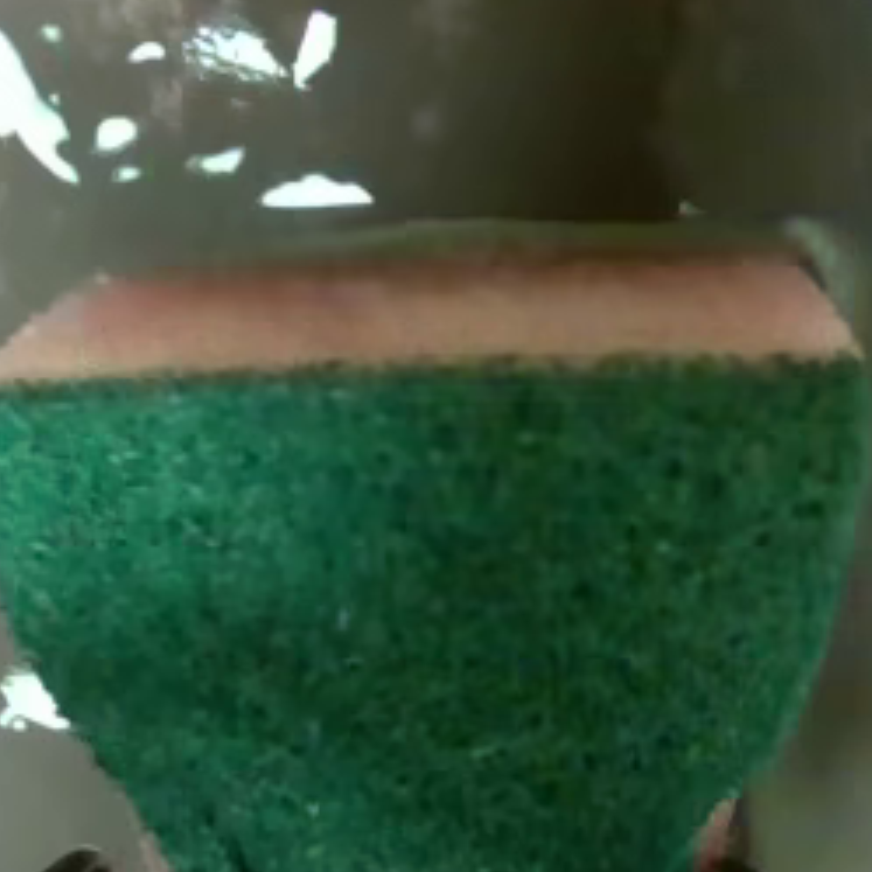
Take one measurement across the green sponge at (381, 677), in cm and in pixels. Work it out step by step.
Physical span ≈ 5.0 cm
Endpoints: (43, 677), (814, 677)
Span in the image = 814 - 43 = 771 px
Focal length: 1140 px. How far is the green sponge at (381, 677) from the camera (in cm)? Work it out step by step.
Depth = focal length · physical span / span in the image = 1140 · 5.0 / 771 = 7.4 cm
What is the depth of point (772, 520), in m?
0.068
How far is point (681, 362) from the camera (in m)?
0.065
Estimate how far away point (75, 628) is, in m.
0.073
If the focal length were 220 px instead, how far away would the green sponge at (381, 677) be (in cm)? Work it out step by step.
Depth = focal length · physical span / span in the image = 220 · 5.0 / 771 = 1.4 cm
